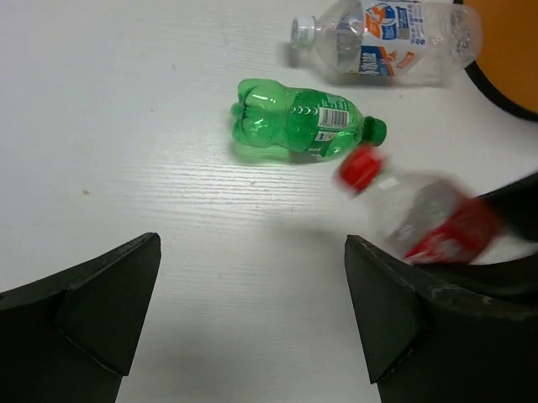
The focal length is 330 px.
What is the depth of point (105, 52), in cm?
32.6
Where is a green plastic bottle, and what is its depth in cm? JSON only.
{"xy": [316, 123], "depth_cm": 29.3}
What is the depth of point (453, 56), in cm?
36.0
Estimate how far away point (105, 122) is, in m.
0.317
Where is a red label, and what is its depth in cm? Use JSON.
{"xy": [466, 234], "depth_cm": 18.4}
